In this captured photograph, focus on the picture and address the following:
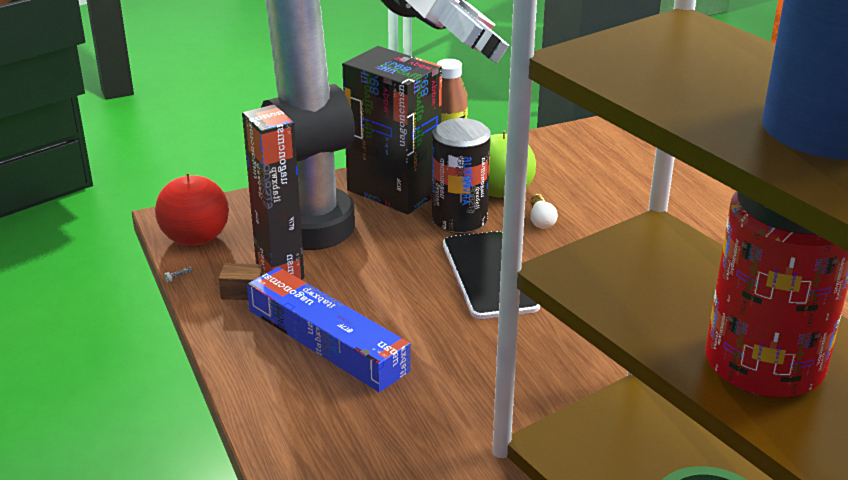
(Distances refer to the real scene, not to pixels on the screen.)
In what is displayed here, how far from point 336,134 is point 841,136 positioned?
670mm

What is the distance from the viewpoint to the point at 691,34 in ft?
2.809

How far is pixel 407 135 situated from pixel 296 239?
19.0 cm

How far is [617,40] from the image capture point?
84.6 cm

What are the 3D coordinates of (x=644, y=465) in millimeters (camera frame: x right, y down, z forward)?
(192, 197, 997)

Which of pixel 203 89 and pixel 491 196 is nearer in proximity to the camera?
pixel 491 196

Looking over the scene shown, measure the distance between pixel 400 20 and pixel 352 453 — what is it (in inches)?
119.88

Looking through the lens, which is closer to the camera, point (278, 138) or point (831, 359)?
point (831, 359)

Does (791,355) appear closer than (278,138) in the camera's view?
Yes

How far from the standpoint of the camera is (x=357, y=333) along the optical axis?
3.676 ft

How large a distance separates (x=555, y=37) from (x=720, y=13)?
1.496 meters

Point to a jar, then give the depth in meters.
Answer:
[774,303], 0.744 meters

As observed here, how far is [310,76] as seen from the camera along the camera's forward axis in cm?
122.4

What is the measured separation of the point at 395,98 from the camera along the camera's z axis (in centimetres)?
130.4

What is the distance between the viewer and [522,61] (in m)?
0.818

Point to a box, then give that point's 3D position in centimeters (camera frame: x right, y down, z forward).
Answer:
(392, 126), at (-3.7, -13.2, 132.7)

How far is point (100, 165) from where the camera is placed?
3.060 metres

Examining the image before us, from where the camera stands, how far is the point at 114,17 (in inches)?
129.12

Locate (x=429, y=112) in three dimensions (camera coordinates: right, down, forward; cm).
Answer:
(0.6, -14.9, 133.9)
